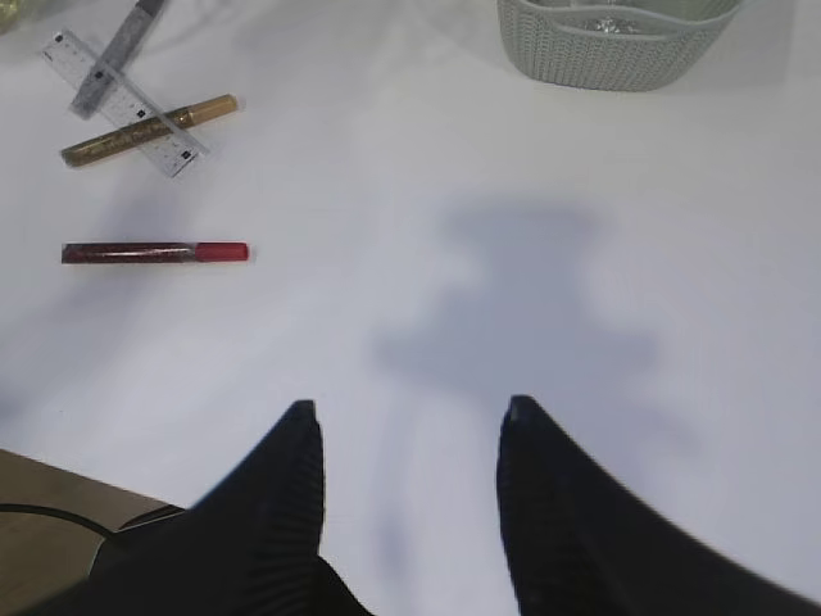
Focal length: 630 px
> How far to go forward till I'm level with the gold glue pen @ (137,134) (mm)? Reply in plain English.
To be level with the gold glue pen @ (137,134), the gripper must still advance 372mm.
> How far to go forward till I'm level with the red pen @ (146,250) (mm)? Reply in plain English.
To be level with the red pen @ (146,250), the gripper must still advance 311mm.
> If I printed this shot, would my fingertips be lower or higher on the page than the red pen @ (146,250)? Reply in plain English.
The fingertips are lower in the shot.
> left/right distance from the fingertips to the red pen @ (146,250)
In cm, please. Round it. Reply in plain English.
The lateral move that lines the hand up with the red pen @ (146,250) is 17cm left.
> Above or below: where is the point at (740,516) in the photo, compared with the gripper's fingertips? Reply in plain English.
In the photo, the point at (740,516) is below the gripper's fingertips.
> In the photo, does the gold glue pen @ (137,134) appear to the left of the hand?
yes
